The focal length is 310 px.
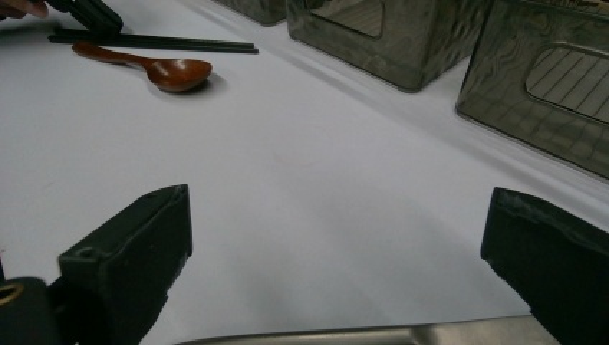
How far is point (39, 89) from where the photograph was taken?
0.921 feet

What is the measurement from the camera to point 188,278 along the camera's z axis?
149 millimetres

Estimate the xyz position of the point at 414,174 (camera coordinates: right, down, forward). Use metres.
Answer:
(0.063, 0.001, 0.178)

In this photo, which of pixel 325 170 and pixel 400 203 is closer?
pixel 400 203

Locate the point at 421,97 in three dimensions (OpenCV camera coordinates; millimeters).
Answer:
(85, -55, 226)

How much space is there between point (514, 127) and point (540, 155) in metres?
0.022

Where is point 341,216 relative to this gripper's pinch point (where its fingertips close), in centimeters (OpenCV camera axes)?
(1.0, 1.7, 5.2)

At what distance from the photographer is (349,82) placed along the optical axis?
24.5cm

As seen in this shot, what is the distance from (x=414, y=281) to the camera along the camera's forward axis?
138 millimetres

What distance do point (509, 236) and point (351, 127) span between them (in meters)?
0.141

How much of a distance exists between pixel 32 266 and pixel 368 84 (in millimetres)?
238

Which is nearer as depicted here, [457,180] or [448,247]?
[448,247]

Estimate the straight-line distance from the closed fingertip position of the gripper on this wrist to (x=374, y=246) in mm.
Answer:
55

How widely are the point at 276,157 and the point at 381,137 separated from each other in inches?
2.69

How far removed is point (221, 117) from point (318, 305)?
0.153 metres

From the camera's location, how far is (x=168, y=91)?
0.857 ft

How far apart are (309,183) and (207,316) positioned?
0.086 meters

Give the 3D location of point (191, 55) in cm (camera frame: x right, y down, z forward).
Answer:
(-10.9, -11.4, 30.2)

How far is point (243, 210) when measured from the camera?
0.567 ft

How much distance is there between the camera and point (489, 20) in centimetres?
17.3

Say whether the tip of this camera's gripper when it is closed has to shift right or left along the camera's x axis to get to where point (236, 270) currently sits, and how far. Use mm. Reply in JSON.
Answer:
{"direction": "left", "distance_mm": 42}

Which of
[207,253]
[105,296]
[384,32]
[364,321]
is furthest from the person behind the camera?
[384,32]

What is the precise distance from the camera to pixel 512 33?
0.168m

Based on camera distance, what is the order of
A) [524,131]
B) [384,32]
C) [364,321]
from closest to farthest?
[364,321], [524,131], [384,32]

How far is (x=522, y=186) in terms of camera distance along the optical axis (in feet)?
0.546

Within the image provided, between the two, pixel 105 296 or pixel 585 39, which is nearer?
pixel 105 296

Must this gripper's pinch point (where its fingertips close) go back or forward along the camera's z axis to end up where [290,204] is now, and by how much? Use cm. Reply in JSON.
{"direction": "forward", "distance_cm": 6.0}
